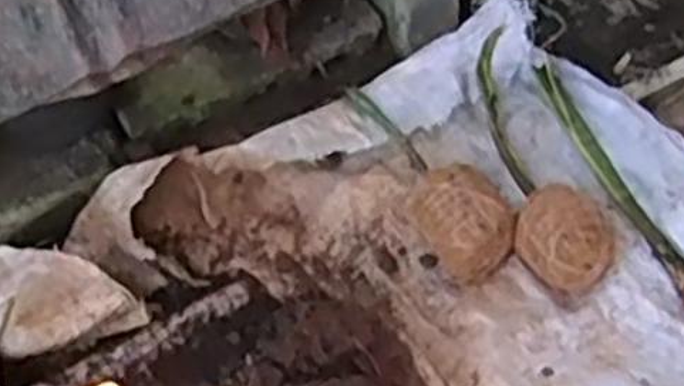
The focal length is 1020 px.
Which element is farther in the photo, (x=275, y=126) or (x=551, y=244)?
(x=275, y=126)

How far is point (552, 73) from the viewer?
3.292ft

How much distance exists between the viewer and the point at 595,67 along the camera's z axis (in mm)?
1029

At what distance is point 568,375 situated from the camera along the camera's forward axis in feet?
2.64

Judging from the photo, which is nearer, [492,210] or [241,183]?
[492,210]

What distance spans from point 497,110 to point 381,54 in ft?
0.44

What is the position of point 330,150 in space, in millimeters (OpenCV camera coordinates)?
(-11, -40, 960)

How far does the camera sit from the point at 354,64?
3.421 ft

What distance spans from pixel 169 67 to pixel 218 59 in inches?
1.89

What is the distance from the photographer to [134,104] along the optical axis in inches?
38.48

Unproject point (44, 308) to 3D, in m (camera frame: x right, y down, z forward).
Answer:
(-0.246, 0.095, 0.857)

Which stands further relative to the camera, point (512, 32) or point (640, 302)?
point (512, 32)

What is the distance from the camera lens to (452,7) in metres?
1.02

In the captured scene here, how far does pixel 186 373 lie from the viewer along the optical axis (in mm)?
857

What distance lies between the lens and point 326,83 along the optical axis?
1033mm

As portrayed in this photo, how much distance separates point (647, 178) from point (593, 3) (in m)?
0.24

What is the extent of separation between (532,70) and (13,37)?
522 mm

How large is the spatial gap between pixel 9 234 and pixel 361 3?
1.325 feet

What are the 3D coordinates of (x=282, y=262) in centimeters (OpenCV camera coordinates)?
(-5.3, 6.1, 90.1)

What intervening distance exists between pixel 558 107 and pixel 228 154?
12.81 inches

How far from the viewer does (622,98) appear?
97.2 cm
